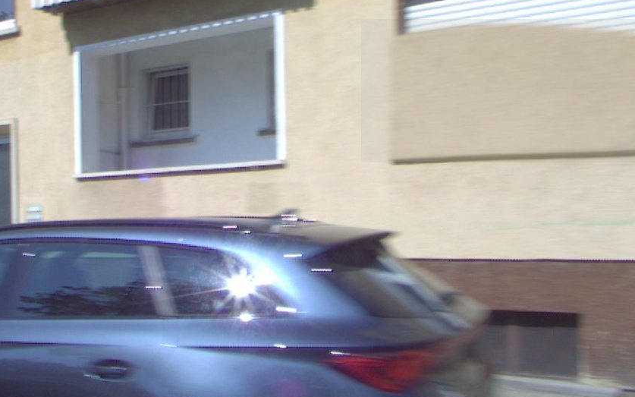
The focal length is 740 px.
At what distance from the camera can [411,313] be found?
3.13 meters

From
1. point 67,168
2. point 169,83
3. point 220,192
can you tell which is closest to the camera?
point 220,192

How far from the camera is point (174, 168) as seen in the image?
757 cm

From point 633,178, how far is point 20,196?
635 cm

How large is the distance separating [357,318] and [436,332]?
300mm

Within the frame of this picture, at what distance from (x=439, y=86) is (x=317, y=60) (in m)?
3.90

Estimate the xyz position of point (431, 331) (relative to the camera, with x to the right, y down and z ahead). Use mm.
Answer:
(419, 486, 2923)

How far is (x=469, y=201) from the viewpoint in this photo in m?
6.48

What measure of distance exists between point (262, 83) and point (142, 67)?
175 centimetres

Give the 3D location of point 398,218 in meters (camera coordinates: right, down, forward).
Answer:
(0.68, 0.17, 6.70)

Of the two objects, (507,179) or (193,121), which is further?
(193,121)

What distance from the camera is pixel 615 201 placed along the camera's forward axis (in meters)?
6.08

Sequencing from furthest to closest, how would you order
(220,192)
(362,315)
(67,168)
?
1. (67,168)
2. (220,192)
3. (362,315)

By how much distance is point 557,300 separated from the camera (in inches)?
245

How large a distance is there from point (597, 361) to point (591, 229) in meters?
0.97

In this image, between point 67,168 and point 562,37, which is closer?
point 562,37

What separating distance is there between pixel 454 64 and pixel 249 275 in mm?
4046

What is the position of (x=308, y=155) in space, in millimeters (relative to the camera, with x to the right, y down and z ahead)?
(-109, -377, 7039)

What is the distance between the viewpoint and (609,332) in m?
6.04

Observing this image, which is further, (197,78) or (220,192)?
(197,78)

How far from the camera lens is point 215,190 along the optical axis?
7410 millimetres

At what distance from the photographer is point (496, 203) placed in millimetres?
6404

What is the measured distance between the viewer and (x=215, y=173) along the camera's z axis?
7.44m
